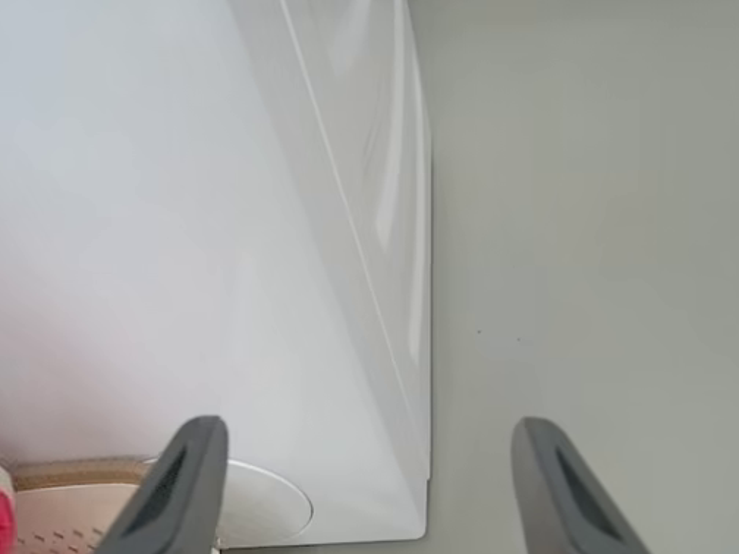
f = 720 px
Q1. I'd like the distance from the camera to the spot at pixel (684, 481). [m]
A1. 0.432 m

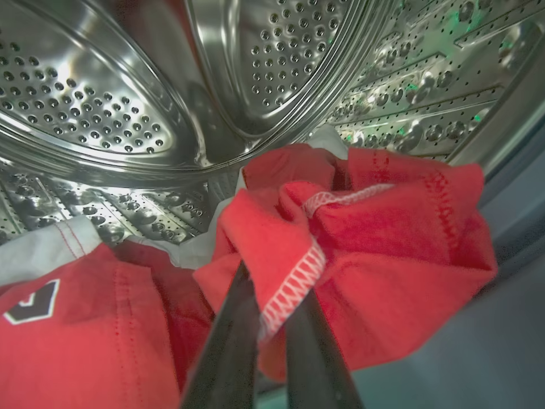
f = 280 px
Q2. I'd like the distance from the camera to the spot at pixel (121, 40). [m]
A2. 0.279 m

